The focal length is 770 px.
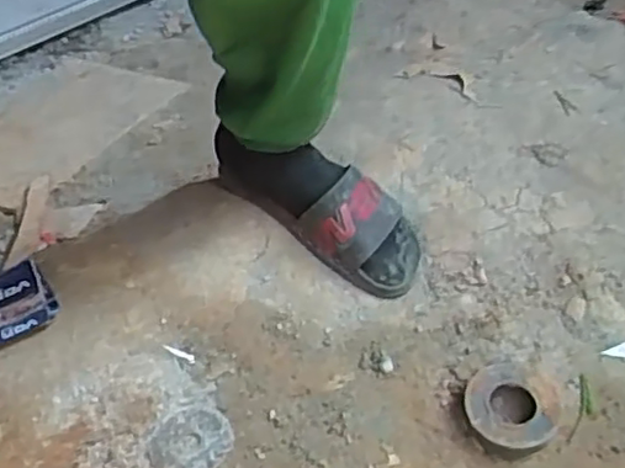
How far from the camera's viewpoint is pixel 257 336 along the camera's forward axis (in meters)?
0.75

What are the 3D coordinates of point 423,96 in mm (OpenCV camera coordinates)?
(149, -185, 1023)

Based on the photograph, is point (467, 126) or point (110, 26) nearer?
point (467, 126)

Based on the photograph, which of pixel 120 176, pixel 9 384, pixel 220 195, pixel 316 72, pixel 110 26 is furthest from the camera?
pixel 110 26

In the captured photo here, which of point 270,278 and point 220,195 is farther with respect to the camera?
point 220,195

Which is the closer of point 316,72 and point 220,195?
point 316,72

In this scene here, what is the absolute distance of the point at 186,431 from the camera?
26.30 inches

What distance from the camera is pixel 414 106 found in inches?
39.75

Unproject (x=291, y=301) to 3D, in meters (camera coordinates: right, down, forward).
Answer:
(-0.021, 0.068, 0.786)

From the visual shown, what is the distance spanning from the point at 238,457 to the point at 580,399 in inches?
12.22

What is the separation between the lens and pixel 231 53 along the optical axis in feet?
2.12

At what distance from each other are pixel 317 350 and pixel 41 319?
26.4cm

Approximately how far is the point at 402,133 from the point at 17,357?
49.8cm

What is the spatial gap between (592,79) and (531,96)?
0.09 m

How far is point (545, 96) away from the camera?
3.229 feet

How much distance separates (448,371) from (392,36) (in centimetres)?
58.8

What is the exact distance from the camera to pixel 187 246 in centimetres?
83.5

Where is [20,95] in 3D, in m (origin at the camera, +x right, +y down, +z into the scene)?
(-0.470, -0.224, 1.262)

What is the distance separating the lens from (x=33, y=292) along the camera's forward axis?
30.69 inches

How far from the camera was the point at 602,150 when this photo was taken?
3.167 ft

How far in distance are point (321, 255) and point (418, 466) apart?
25.9 cm

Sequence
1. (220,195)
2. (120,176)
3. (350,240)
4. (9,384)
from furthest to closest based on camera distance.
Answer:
1. (120,176)
2. (220,195)
3. (350,240)
4. (9,384)

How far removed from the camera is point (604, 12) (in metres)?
1.24
